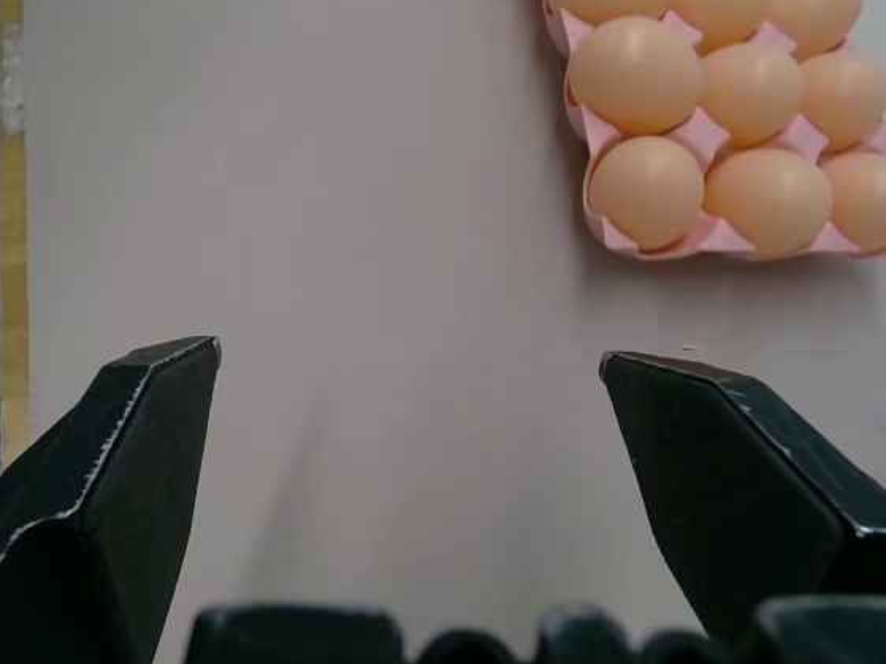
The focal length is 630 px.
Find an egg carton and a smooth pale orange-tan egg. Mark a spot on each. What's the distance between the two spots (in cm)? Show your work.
Egg carton: at (712, 236), depth ≈ 21.6 cm
Smooth pale orange-tan egg: at (644, 186), depth ≈ 21.1 cm
Offset across the image ≈ 3.1 cm
Depth offset = 21.6 - 21.1 = 0.5 cm
Straight-line distance = √(offset across the image² + depth offset²) = √(3.1² + 0.5²) = 3.1 cm
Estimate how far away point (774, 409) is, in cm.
6.9
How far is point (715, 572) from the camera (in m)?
0.07
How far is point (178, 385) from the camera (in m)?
0.08
